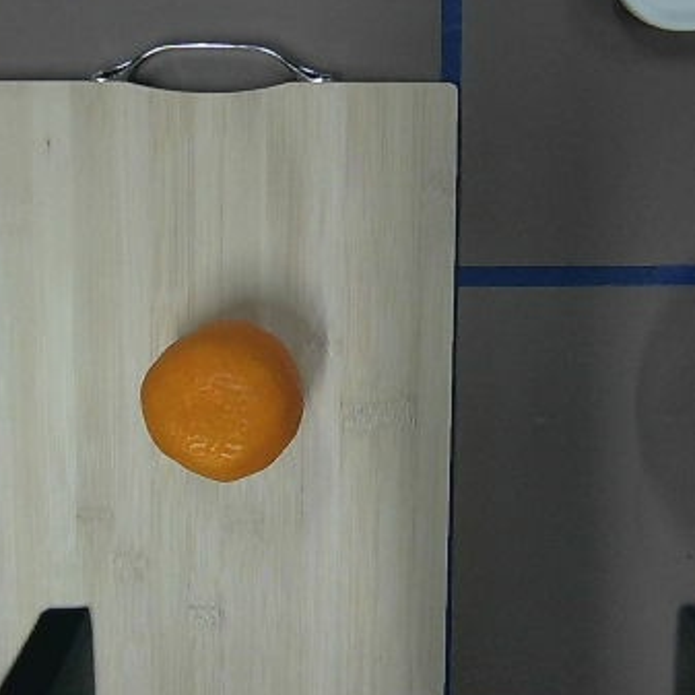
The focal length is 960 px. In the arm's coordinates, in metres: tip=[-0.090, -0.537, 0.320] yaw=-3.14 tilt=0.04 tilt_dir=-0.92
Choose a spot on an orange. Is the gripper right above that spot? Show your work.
Orange: pixel (223, 399)
Going straight down, the gripper lands at: (349, 356)
Gap right in the image ≈ -0.055 m
Gap up in the image ≈ -0.007 m
Image right, in the arm's axes = (cos(yaw), sin(yaw)) = (cos(-3.14), sin(-3.14)) = (-1.000, -0.002)
Image up, in the arm's axes = (-sin(yaw), cos(yaw)) = (0.002, -1.000)
Move = gap right * image right + gap up * image up = -0.055 * (-1.000, -0.002) + (-0.007) * (0.002, -1.000) = (0.055, 0.007) m
New position = tip + move = (-0.090, -0.537) + (0.055, 0.007) = (-0.035, -0.530) m
Distance to move = sqrt(0.055^2 + 0.007^2) = 0.055 m
Lined up (within 0.02 m)? 0.055 >= 0.02, so no
